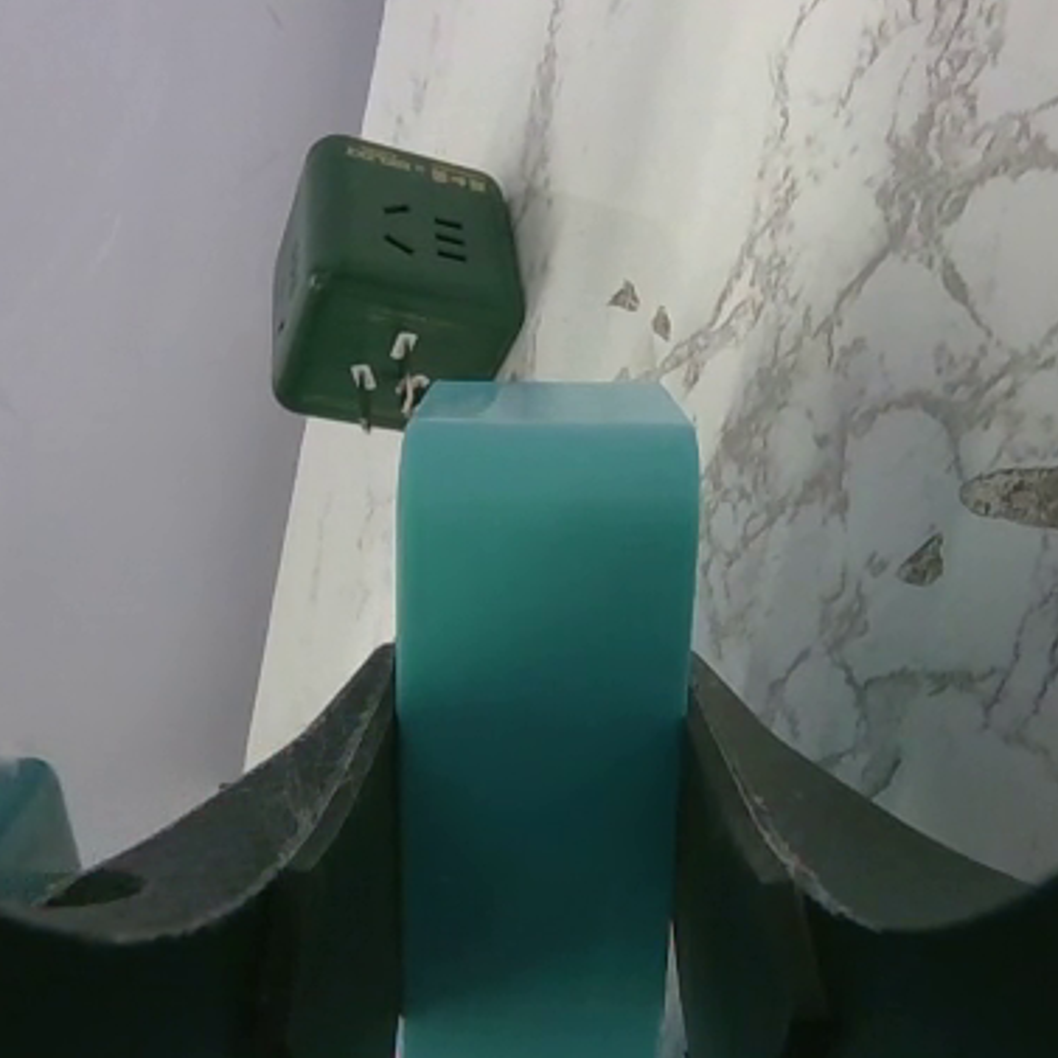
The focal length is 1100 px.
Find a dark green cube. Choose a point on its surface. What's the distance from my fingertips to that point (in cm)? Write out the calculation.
Where the fingertips would meet: pixel (545, 670), depth ≈ 14.9 cm
Dark green cube: pixel (399, 239), depth ≈ 28.0 cm
Forward = object depth - fingertip depth = 28.0 - 14.9 = 13.1 cm
Right of the fingertips ≈ -3.9 cm
Down from the fingertips ≈ -9.1 cm
Total distance = √(forward² + right² + down²) = √(13.1² + (-3.9)² + (-9.1)²) = 16.4 cm
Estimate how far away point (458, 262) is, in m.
0.284
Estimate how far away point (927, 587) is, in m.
0.141
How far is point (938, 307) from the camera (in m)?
0.146
